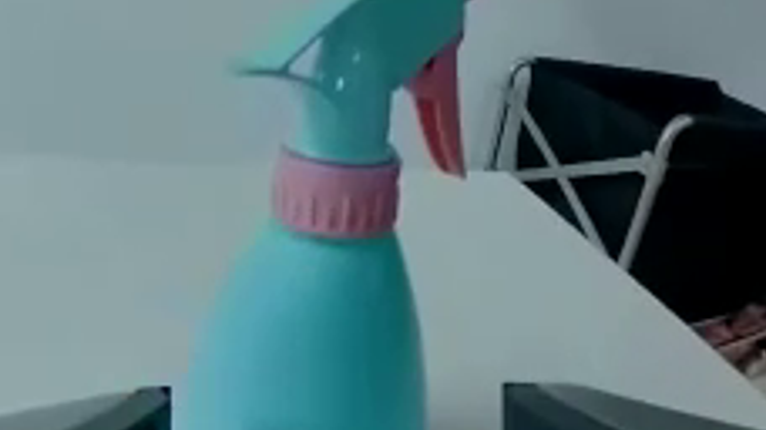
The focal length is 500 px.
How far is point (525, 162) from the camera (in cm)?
121.8
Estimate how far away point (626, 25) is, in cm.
130.1
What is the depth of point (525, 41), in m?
1.25
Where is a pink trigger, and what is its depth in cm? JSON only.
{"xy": [441, 112], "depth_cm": 14.6}
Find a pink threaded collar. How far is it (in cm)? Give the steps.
Location: (341, 196)
Edges: (274, 191), (398, 203)
Span in the image = √((398 − 274)² + (203 − 191)²) = 125 px
True span ≈ 2.8 cm
Depth = focal length × true span ÷ span in the image = 500 × 2.8 ÷ 125 = 11.2 cm
